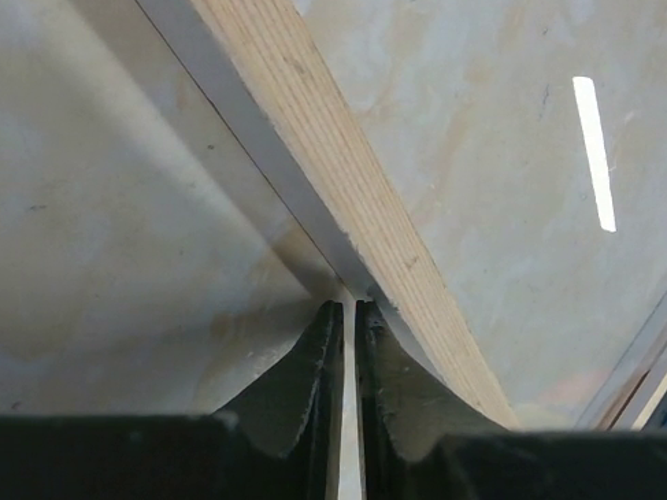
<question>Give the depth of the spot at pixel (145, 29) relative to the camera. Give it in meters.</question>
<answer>Roughly 0.101 meters from the viewpoint.</answer>
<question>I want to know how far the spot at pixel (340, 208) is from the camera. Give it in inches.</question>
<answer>4.6 inches, roughly.</answer>
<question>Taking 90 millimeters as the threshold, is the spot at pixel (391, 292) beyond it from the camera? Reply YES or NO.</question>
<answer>YES</answer>
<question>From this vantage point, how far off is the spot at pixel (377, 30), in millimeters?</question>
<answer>132 millimeters.</answer>
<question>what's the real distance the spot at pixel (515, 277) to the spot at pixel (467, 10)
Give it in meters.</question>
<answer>The distance is about 0.095 meters.</answer>
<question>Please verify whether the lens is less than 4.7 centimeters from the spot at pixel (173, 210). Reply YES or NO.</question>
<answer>NO</answer>
